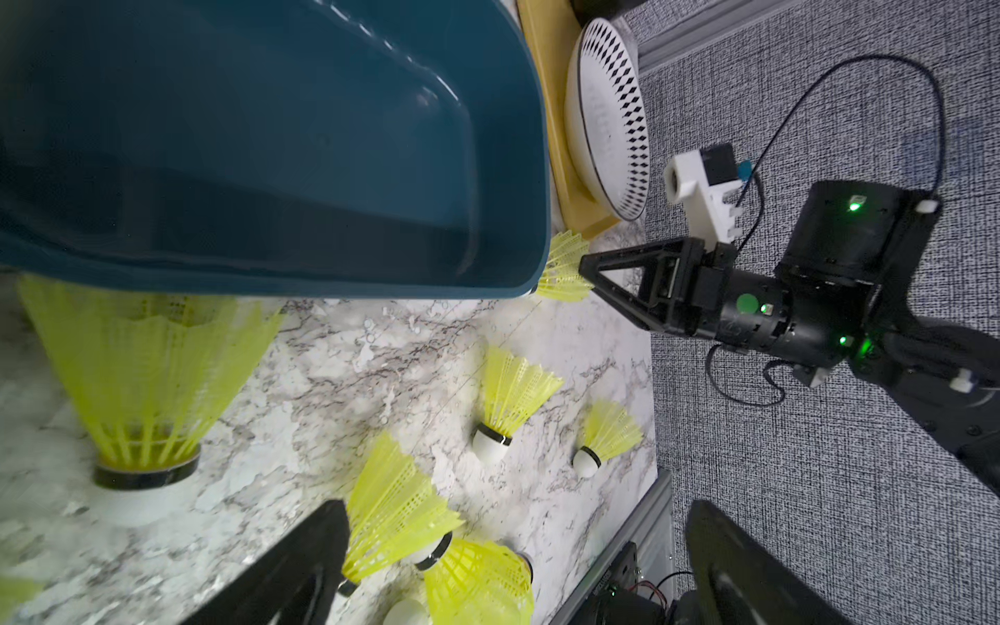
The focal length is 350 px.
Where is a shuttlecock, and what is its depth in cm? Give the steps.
Position in the image: (612, 433)
Opposite edges: (578, 450), (629, 414)
Size in pixels = √((629 - 578)² + (450 - 414)²) = 62 px
True size ≈ 6.5 cm
Depth = focal length × true size / size in pixels = 350 × 6.5 / 62 = 36.7 cm
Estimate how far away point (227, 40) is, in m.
0.150
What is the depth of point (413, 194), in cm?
22.2
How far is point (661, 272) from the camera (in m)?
0.256
